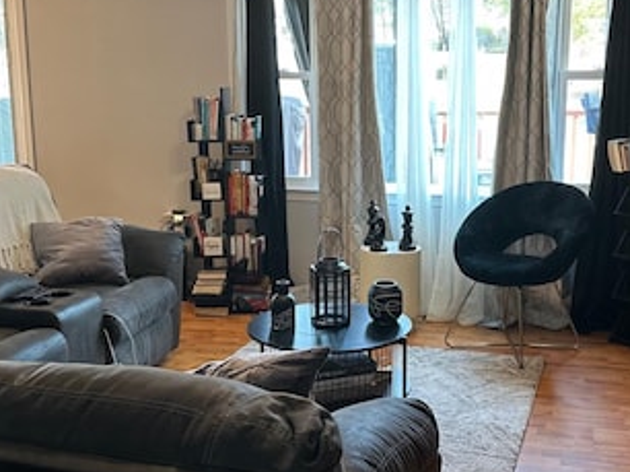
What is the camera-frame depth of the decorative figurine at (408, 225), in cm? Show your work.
Opposite edges: (405, 205), (408, 251)
True span across the line of sight ≈ 25.9 cm
Apparent span = √((408 - 405)² + (251 - 205)²) = 46 px
Focal length ≈ 880 px
Depth = focal length × true span / apparent span = 880 × 25.9 / 46 = 495.5 cm
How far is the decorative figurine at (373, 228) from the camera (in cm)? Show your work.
Opposite edges: (374, 200), (368, 248)
True span across the line of sight ≈ 27.5 cm
Apparent span = √((374 - 368)² + (248 - 200)²) = 48 px
Depth = focal length × true span / apparent span = 880 × 27.5 / 48 = 504.2 cm
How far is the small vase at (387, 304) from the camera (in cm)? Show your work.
Opposite edges: (385, 279), (385, 327)
True span across the line of sight ≈ 20.0 cm
Apparent span = 327 - 279 = 48 px
Depth = focal length × true span / apparent span = 880 × 20.0 / 48 = 366.7 cm
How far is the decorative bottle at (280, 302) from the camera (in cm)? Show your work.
Opposite edges: (283, 278), (281, 333)
True span across the line of sight ≈ 22.3 cm
Apparent span = √((283 - 281)² + (333 - 278)²) = 55 px
Depth = focal length × true span / apparent span = 880 × 22.3 / 55 = 356.8 cm
